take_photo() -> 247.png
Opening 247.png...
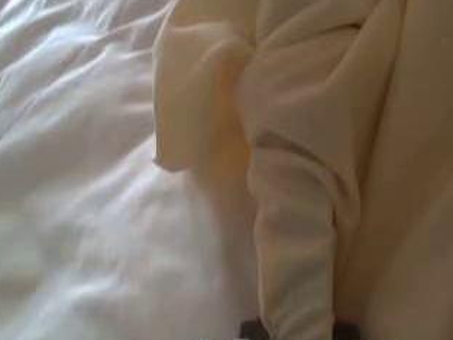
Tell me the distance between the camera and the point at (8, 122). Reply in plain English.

Around 46.8 cm.

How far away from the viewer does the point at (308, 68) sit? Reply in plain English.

Estimated at 19.2 cm.

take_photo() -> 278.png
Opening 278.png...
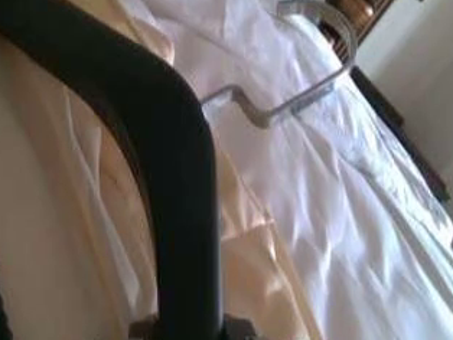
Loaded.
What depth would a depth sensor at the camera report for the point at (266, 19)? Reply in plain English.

77.9 cm, roughly.

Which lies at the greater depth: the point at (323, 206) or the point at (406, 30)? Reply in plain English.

I think the point at (406, 30).

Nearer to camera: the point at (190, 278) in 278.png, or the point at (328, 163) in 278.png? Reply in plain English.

Pretty sure it's the point at (190, 278) in 278.png.

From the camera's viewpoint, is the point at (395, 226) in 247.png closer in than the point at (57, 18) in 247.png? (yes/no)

yes

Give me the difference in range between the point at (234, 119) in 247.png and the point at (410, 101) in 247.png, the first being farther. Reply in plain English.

I'd say 3.2 cm.

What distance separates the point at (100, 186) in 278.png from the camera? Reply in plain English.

It's 23.8 cm away.

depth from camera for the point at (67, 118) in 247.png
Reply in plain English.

Close to 41.5 cm.

